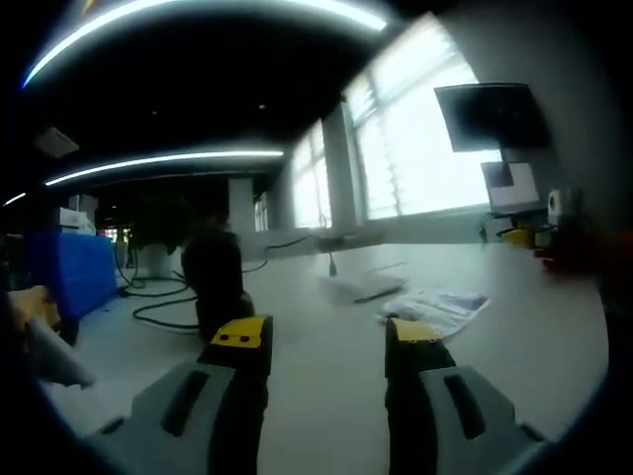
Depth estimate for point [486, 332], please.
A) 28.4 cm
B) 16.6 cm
B
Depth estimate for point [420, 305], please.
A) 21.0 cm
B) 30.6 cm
B
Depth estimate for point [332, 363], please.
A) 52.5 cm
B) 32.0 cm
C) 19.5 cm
C
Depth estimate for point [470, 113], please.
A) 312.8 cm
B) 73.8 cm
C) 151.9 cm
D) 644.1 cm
B
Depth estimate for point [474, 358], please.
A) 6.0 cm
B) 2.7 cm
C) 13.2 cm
C
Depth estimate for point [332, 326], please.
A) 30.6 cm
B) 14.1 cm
A
